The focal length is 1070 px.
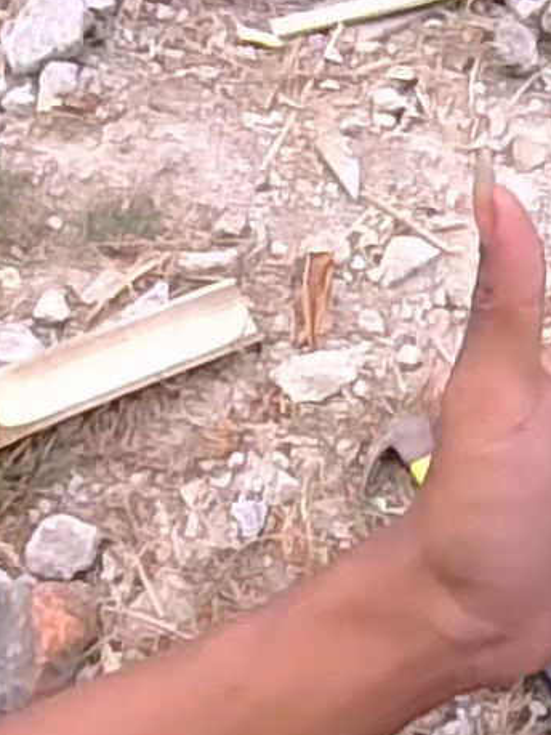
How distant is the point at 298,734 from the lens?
0.295 metres

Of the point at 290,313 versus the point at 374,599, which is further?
the point at 290,313

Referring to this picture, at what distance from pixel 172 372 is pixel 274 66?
300mm

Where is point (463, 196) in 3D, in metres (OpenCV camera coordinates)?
(0.151, -0.137, 0.839)

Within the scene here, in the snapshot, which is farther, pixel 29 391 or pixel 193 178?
pixel 193 178

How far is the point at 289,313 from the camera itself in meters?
0.802

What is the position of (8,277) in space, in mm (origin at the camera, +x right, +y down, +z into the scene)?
(-206, -71, 849)

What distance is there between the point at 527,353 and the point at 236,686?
4.60 inches

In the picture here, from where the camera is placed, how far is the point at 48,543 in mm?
751

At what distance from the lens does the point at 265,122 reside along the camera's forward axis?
2.910 ft

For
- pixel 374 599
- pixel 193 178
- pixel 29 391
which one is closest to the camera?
pixel 374 599

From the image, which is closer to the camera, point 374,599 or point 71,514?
point 374,599

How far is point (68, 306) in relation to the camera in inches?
32.45

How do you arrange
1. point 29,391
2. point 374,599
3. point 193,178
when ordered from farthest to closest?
point 193,178, point 29,391, point 374,599

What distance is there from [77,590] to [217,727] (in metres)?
0.443

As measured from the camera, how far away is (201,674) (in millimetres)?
299

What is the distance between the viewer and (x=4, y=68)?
3.071 ft

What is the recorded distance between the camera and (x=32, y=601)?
713 millimetres

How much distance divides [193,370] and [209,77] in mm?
284

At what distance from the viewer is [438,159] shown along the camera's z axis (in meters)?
0.855

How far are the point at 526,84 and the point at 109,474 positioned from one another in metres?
0.468

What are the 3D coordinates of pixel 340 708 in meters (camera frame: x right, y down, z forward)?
(0.018, 0.088, 0.294)
